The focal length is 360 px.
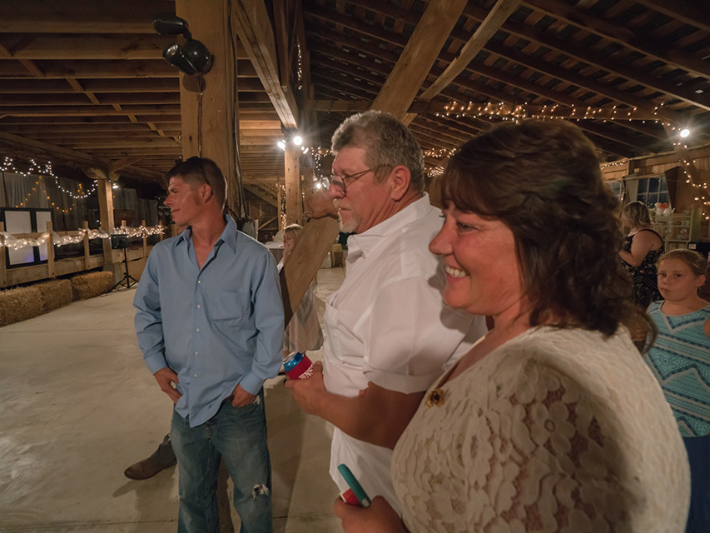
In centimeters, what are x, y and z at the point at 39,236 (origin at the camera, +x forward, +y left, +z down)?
(865, 744, -70)

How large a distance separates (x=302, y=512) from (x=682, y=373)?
2.47 metres

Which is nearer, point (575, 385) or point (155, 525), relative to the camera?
point (575, 385)

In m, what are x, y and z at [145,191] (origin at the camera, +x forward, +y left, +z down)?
(19.71, 11.32, -4.02)

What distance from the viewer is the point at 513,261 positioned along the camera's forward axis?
74 centimetres

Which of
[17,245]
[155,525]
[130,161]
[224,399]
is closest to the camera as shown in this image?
[224,399]

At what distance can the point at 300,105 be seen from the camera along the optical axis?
240 inches

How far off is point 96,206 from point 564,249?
66.0 feet

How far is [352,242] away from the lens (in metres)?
1.39

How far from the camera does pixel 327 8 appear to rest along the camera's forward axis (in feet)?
18.4

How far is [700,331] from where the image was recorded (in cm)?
190

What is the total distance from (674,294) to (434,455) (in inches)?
85.5

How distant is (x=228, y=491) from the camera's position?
2.67 meters

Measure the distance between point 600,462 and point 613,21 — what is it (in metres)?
6.15

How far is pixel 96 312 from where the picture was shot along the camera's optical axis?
26.9 ft

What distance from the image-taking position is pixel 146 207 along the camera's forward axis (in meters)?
19.8

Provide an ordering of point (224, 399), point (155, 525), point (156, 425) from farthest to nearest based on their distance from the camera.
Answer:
point (156, 425), point (155, 525), point (224, 399)

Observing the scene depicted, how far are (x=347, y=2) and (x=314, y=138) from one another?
3.52 meters

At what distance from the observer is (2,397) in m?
4.20

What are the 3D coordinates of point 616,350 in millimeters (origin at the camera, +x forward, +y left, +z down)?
(621, -456, 146)

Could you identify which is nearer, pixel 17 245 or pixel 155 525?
pixel 155 525

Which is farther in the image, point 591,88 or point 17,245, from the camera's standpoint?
point 17,245

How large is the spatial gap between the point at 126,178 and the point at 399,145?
18327 mm
